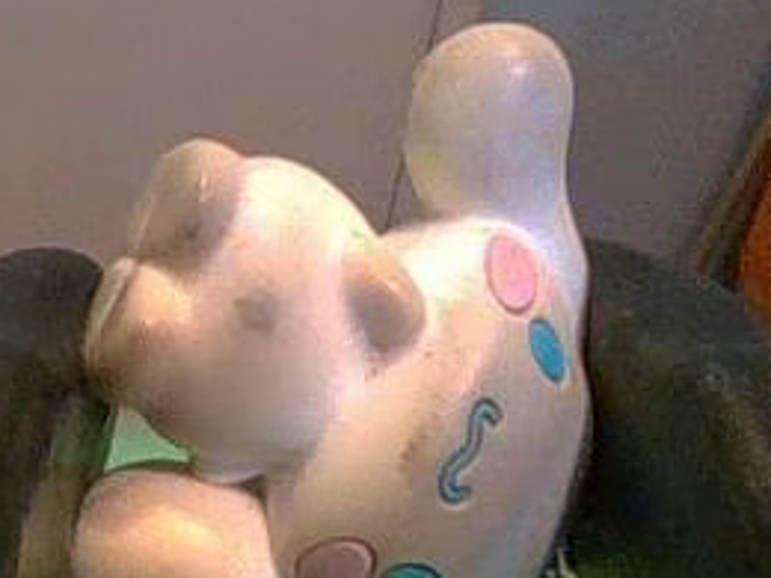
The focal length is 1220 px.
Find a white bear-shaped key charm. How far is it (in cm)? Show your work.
Pixel: (372, 395)
Edge pixels: (90, 326), (576, 353)
Size in pixels = √((576 − 90)² + (353 − 326)²) = 487 px
Actual size ≈ 3.4 cm
Distance from the camera = focal length × actual size / size in pixels = 1220 × 3.4 / 487 = 8.5 cm
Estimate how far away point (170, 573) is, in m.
0.081
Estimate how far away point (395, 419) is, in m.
0.079
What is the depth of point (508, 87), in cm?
8.7
